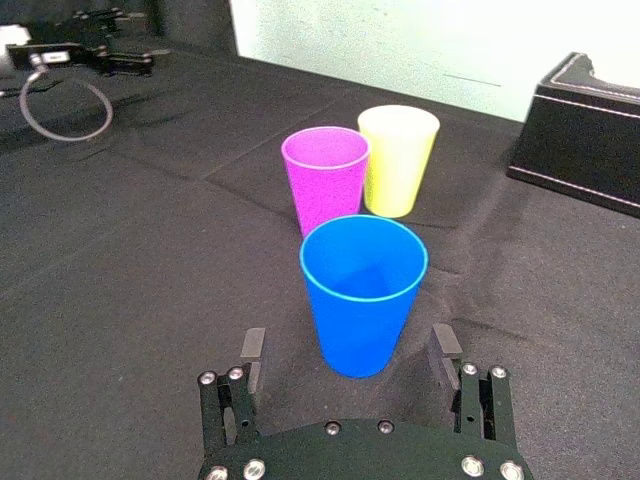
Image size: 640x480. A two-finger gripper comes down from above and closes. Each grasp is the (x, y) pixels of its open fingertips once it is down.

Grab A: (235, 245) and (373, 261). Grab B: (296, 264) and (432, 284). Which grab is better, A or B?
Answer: B

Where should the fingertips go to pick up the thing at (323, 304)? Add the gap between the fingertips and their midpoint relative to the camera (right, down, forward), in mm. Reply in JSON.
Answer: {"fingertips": [[284, 283], [437, 297]], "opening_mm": 84, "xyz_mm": [19, 24, 216]}

